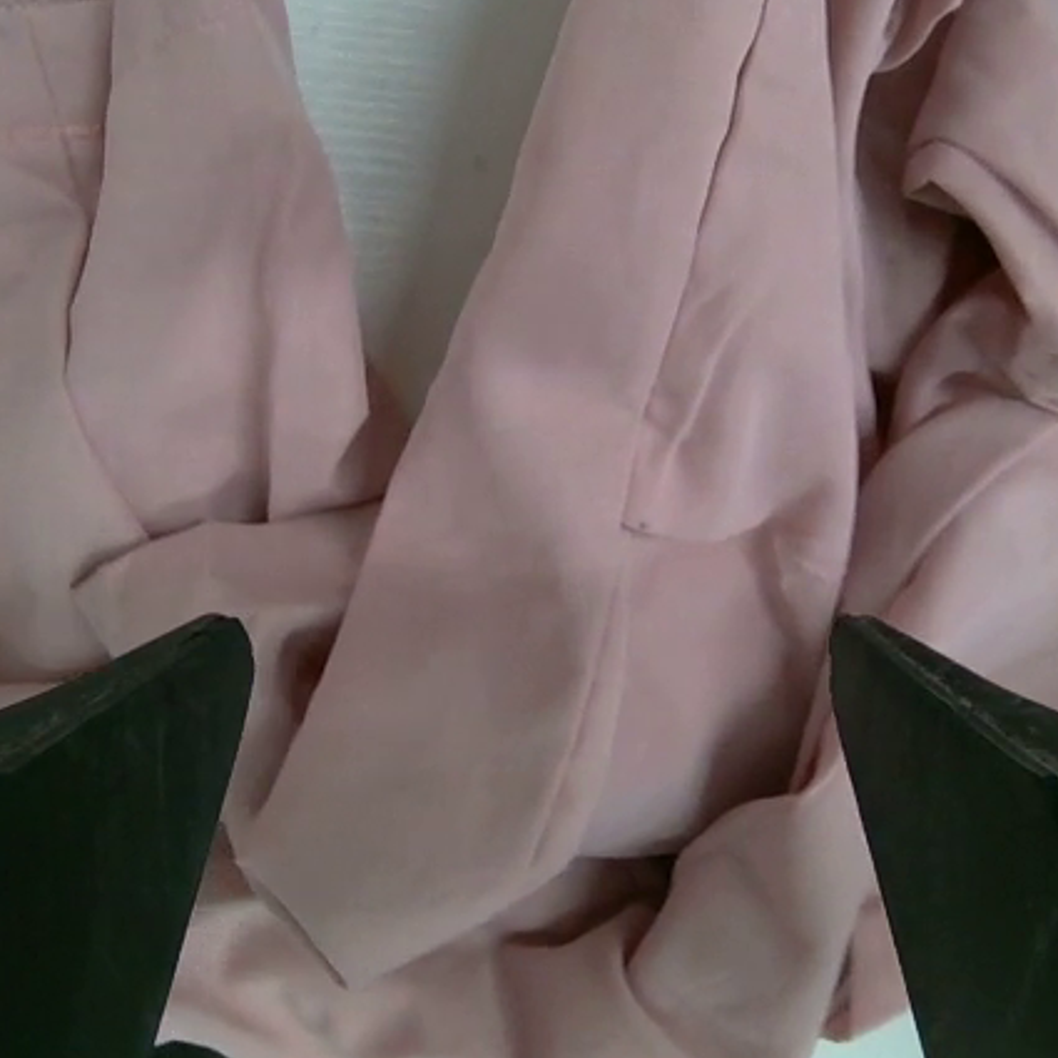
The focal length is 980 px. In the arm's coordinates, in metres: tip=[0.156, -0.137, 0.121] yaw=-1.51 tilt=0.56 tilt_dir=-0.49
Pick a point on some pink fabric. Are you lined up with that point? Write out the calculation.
Pink fabric: at (543, 855)
Spot straight below the gripper: (453, 487)
Error right in the image: about 0.009 m
Error up in the image: about -0.075 m
Image right, in the arm's axes = (cos(yaw), sin(yaw)) = (cos(-1.51), sin(-1.51)) = (0.061, -0.998)
Image up, in the arm's axes = (-sin(yaw), cos(yaw)) = (0.998, 0.061)
Move = error right * image right + error up * image up = 0.009 * (0.061, -0.998) + (-0.075) * (0.998, 0.061) = (-0.074, -0.014) m
Target = tip + move = (0.156, -0.137) + (-0.074, -0.014) = (0.082, -0.151) m
Distance to move = sqrt((-0.074)^2 + (-0.014)^2) = 0.075 m
Lined up (within 0.02 m)? 0.075 >= 0.02, so no
